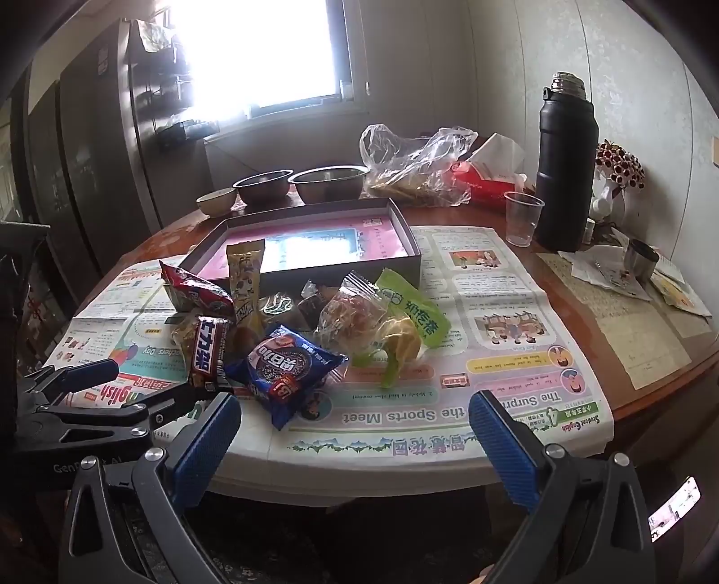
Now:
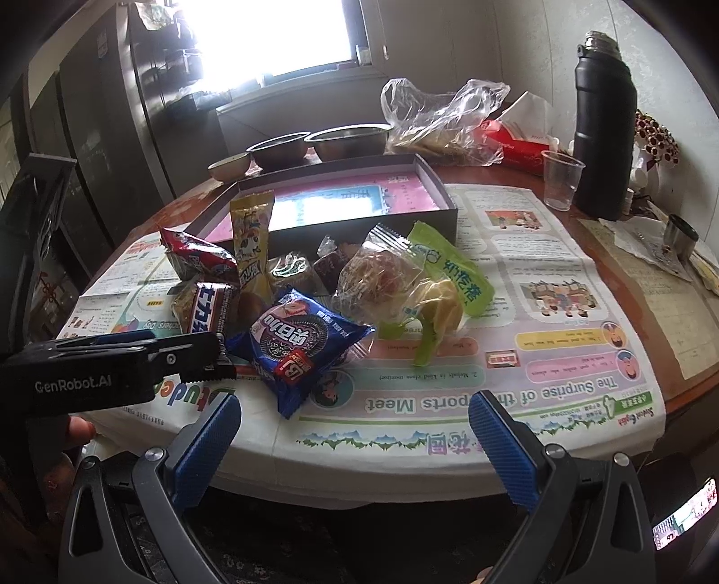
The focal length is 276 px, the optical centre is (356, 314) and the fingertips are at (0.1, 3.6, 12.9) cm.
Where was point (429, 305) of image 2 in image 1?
[392, 339]
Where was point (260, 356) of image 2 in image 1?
[256, 379]
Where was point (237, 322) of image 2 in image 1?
[233, 352]
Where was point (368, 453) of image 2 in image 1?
[345, 455]
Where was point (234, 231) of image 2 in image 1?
[230, 272]
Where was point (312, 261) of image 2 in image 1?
[296, 301]
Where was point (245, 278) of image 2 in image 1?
[240, 315]
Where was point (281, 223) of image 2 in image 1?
[268, 266]
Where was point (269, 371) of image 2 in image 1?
[264, 391]
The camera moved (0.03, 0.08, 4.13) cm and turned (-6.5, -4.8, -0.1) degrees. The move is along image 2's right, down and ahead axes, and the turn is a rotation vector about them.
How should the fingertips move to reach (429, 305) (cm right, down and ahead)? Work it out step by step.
In image 1: (392, 339)
Lens distortion: too large to triangulate
Depth ≈ 15.8 cm
Right of the camera = (x - centre x) · depth / focal length = (429 - 356) · 15.8 / 276 = 4.2 cm
Down from the camera = (y - centre y) · depth / focal length = (305 - 314) · 15.8 / 276 = -0.5 cm
Offset = (right, down, depth) - fingertips = (4.2, -0.5, 15.8) - (0.1, 3.6, 12.9) = (4.1, -4.1, 2.9) cm
Between the fingers? no
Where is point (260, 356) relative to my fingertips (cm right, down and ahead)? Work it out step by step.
In image 1: (256, 379)
Lens distortion: too large to triangulate
Depth ≈ 15.2 cm
Right of the camera ≈ -5.6 cm
Down from the camera ≈ 2.4 cm
Offset = (right, down, depth) - fingertips = (-5.6, 2.4, 15.2) - (0.1, 3.6, 12.9) = (-5.7, -1.2, 2.3) cm
Between the fingers? no
